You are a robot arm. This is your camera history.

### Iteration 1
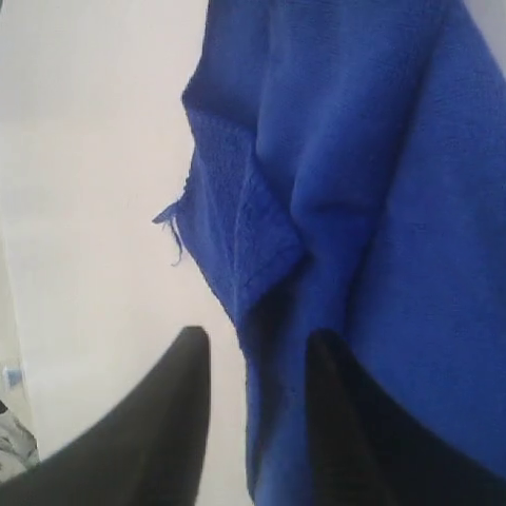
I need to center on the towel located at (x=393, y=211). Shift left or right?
right

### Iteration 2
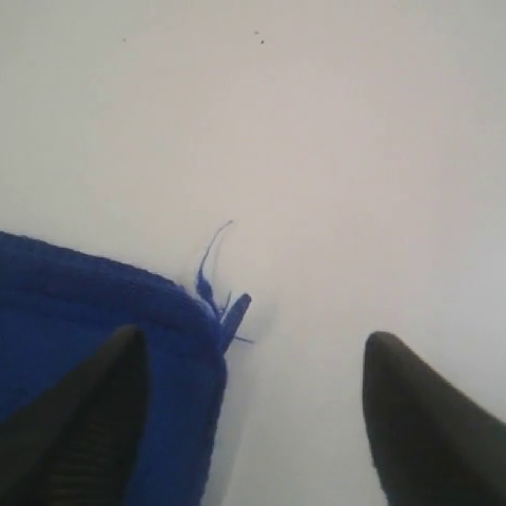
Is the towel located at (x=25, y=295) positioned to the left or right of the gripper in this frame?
left
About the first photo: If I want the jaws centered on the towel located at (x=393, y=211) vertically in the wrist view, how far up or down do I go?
up: 0.026 metres
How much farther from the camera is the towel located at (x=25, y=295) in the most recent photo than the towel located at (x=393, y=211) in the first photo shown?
0.025 metres
